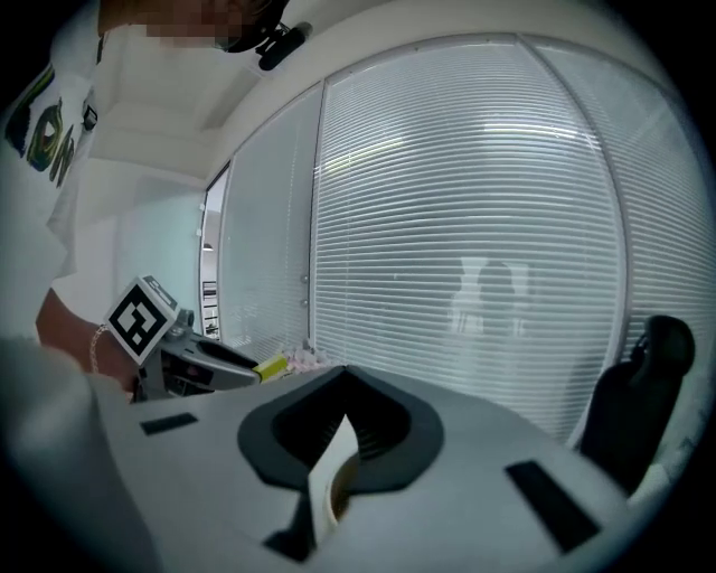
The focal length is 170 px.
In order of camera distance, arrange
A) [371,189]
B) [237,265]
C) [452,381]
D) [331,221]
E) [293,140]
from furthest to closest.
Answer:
[237,265], [293,140], [331,221], [371,189], [452,381]

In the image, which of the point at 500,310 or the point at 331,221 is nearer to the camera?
the point at 500,310

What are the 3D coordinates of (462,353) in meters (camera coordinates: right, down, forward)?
(0.303, 0.195, 0.409)

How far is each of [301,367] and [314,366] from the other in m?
0.044

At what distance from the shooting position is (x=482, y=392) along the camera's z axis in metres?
0.371

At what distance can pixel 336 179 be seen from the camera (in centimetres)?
60.9

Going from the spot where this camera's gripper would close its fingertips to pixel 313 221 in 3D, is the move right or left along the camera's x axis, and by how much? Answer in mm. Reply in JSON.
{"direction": "left", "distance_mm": 162}

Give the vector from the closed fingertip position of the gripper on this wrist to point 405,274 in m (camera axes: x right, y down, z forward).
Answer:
(0.158, -0.080, 0.386)

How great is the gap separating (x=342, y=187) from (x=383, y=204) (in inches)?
7.49

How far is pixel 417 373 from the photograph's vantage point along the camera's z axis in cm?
47.1

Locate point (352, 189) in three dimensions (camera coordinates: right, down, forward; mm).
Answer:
(-7, -344, 573)

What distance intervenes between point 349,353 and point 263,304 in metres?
0.555

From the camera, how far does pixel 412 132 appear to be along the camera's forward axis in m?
0.448

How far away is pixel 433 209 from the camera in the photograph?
44.1cm

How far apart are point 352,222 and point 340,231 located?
0.191 ft

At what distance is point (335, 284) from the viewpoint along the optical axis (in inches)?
24.48

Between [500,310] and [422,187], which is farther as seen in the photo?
[422,187]

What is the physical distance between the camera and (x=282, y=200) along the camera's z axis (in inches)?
30.09

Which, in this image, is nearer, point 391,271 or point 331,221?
point 391,271

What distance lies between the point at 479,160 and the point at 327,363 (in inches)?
31.61

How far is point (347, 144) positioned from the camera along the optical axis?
0.579 m

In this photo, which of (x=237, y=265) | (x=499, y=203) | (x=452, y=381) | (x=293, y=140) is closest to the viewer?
(x=499, y=203)

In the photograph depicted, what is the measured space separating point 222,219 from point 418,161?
1.510 meters

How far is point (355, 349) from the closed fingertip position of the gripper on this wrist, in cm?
51.1

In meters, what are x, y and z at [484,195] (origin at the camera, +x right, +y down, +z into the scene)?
(0.356, -0.242, 0.364)

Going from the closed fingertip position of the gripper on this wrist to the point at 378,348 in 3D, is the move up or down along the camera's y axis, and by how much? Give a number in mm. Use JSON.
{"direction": "down", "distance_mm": 163}

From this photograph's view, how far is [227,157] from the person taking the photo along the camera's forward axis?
1191mm
